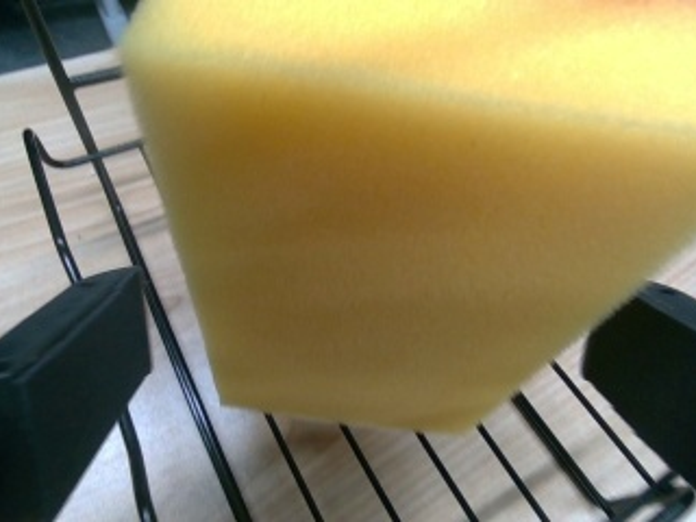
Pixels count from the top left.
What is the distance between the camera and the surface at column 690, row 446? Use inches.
2.9
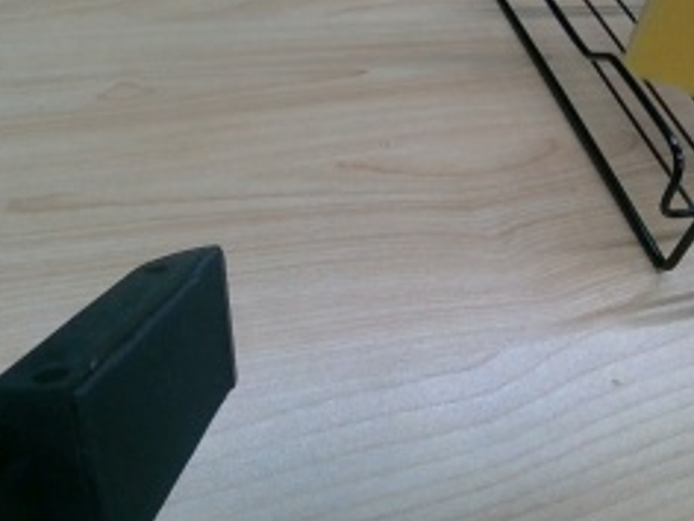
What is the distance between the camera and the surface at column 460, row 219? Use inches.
9.8
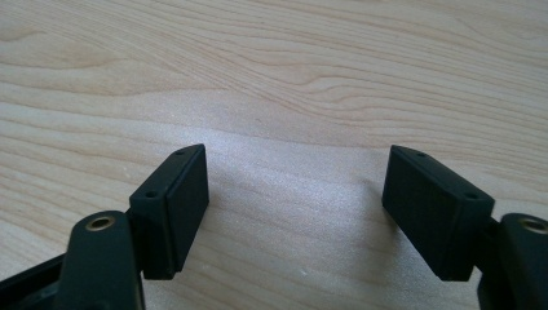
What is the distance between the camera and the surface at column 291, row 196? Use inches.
5.7
